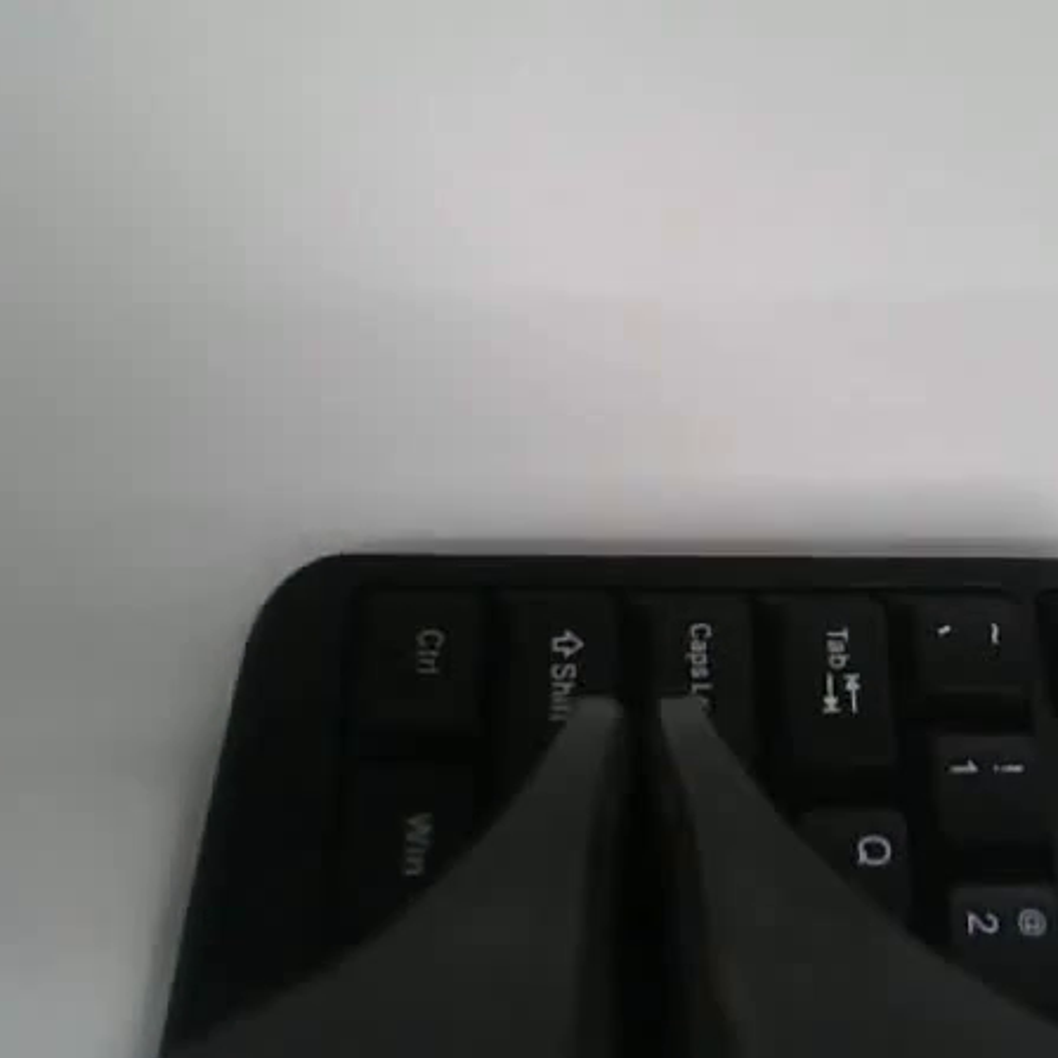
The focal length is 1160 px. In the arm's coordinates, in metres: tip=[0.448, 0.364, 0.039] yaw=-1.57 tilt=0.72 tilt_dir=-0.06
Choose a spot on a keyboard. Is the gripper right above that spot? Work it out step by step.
Keyboard: pixel (997, 742)
Going straight down, the gripper lands at: (604, 875)
Offset right in the picture ≈ 0.052 m
Offset up in the picture ≈ 0.017 m
Picture right, in the arm's axes = (cos(yaw), sin(yaw)) = (cos(-1.57), sin(-1.57)) = (0.001, -1.000)
Picture up, in the arm's axes = (-sin(yaw), cos(yaw)) = (1.000, 0.001)
Move = offset right · picture right + offset up · picture up = 0.052 · (0.001, -1.000) + 0.017 · (1.000, 0.001) = (0.017, -0.052) m
Goal = tip + move = (0.448, 0.364) + (0.017, -0.052) = (0.465, 0.312) m
Distance to move = √(0.017² + (-0.052)²) = 0.055 m
Lined up (within 0.02 m)? 0.055 ≥ 0.02, so no
